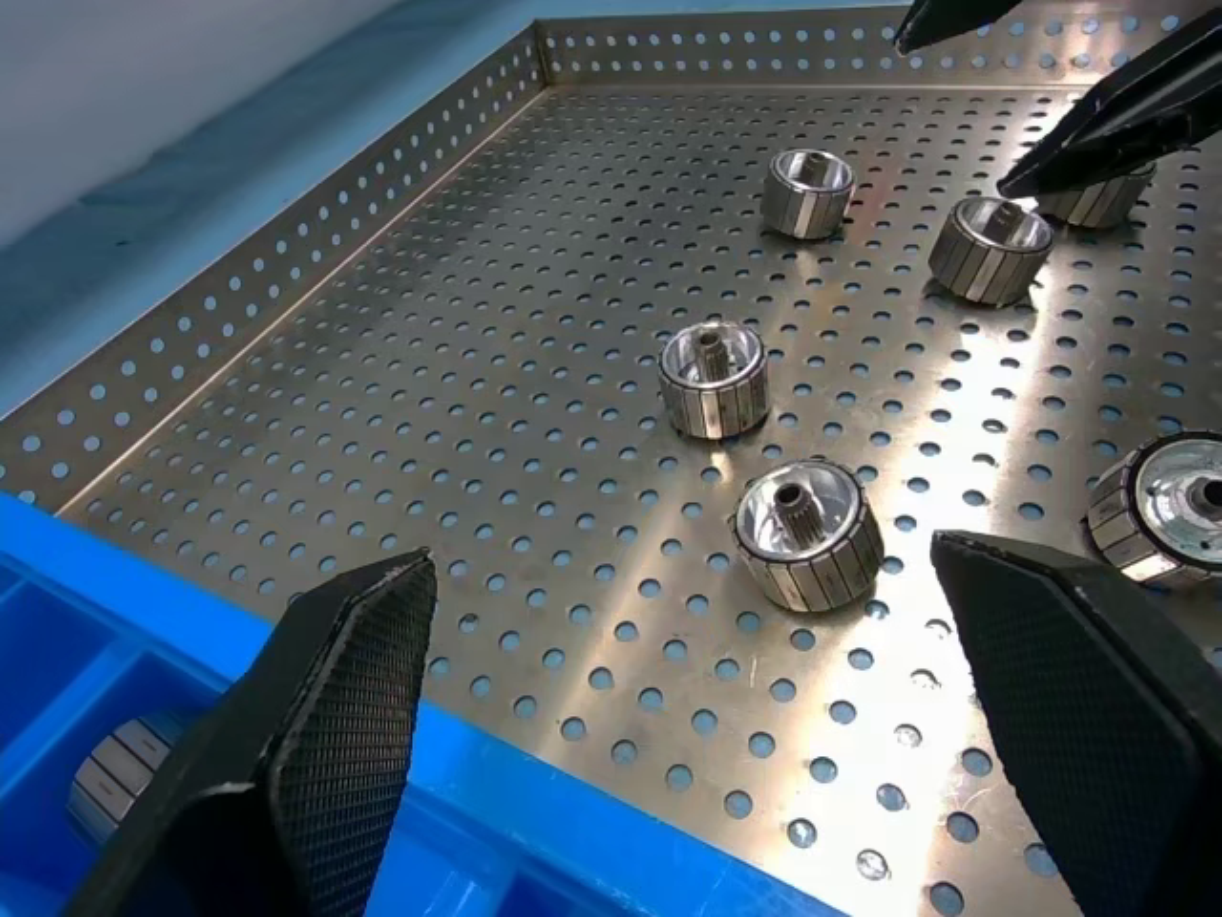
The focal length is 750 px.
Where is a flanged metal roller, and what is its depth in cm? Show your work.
Pixel: (804, 526)
Edge pixels: (775, 468), (843, 605)
Size in the image = sqrt((843 - 775)^2 + (605 - 468)^2) = 153 px
Actual size ≈ 4.2 cm
Depth = focal length * actual size / size in the image = 750 * 4.2 / 153 = 20.6 cm
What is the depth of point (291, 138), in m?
0.55
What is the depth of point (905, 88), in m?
0.41
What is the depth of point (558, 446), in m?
0.27
